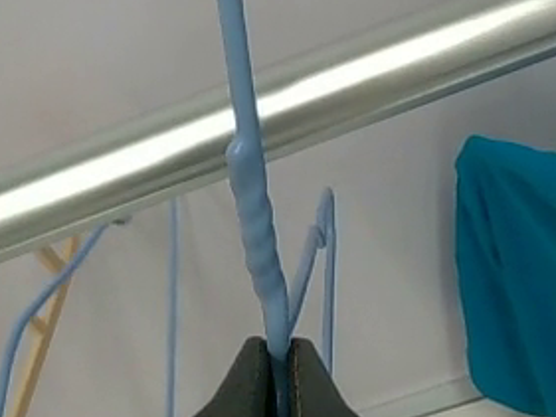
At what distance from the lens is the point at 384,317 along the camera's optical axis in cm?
58.0

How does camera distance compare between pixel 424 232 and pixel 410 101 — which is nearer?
pixel 410 101

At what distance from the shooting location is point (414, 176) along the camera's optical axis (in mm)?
483

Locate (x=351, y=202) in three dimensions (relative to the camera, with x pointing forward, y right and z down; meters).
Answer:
(0.490, 0.046, -0.003)

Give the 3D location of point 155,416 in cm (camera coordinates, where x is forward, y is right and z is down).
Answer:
(62.3, -10.0, 16.9)

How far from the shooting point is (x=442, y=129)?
45.9 centimetres

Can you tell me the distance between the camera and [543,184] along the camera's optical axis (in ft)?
1.080

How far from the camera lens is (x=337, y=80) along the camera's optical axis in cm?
16.3

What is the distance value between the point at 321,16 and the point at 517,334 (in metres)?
0.237

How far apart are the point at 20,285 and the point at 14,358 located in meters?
0.073

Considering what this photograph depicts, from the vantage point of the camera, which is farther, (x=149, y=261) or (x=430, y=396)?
(x=430, y=396)

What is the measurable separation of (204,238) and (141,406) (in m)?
0.194

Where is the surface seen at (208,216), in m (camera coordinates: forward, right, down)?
(0.479, -0.042, 0.005)

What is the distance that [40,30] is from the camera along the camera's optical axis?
1.224 feet

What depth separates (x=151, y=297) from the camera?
0.521m

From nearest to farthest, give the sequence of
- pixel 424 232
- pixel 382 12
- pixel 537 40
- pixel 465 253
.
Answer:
pixel 537 40
pixel 382 12
pixel 465 253
pixel 424 232

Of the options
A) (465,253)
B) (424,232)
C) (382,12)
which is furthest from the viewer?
(424,232)

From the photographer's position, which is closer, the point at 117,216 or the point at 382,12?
the point at 117,216

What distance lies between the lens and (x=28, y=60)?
0.383 m

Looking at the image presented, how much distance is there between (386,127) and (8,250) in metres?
0.310

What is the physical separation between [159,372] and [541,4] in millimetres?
475

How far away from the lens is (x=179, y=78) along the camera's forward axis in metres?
0.404

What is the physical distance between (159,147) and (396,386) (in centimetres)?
52.7
